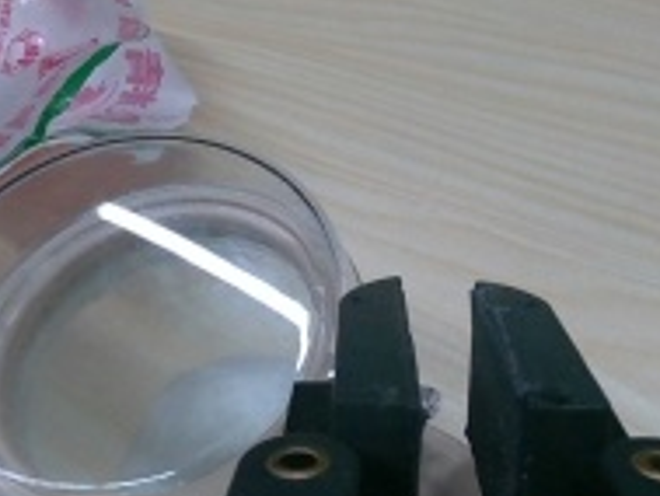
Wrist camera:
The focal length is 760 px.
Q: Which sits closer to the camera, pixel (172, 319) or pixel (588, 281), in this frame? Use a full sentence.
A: In the comparison between pixel (172, 319) and pixel (588, 281), the closer to the camera is pixel (172, 319).
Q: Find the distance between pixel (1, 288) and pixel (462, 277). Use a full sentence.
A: The 3D distance between pixel (1, 288) and pixel (462, 277) comes to 149 millimeters.
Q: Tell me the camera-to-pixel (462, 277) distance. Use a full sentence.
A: From the lens, pixel (462, 277) is about 250 millimeters away.
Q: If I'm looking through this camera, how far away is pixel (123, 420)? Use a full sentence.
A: Pixel (123, 420) is at a depth of 131 millimeters.
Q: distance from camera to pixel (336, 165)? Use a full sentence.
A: In this image, the depth of pixel (336, 165) is roughly 293 millimeters.
